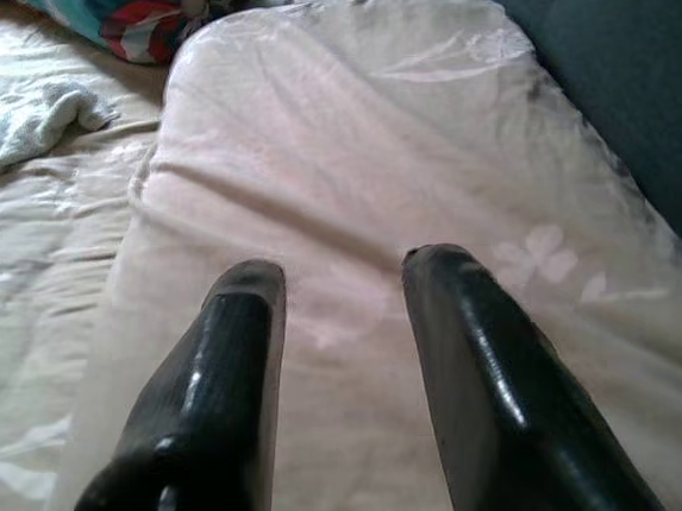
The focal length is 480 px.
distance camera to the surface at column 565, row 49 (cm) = 41.9
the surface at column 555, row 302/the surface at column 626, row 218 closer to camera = surface at column 555, row 302
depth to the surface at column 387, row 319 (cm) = 23.6
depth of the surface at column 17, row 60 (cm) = 73.1
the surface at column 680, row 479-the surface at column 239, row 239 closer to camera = surface at column 680, row 479
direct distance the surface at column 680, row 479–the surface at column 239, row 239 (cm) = 22.9
